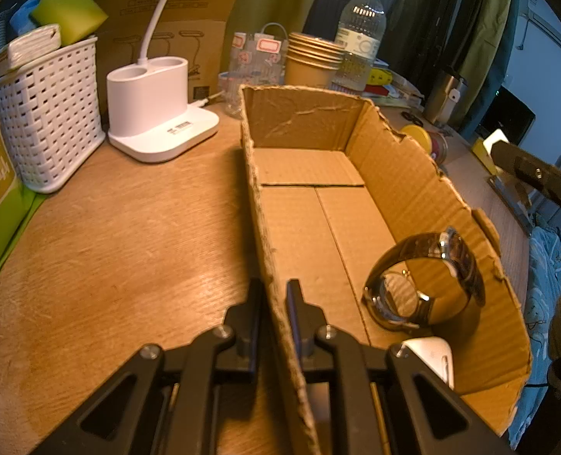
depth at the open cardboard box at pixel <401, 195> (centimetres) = 17
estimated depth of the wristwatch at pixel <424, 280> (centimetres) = 14
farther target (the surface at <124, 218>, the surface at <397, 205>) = surface at <397, 205>
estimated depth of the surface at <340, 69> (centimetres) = 26
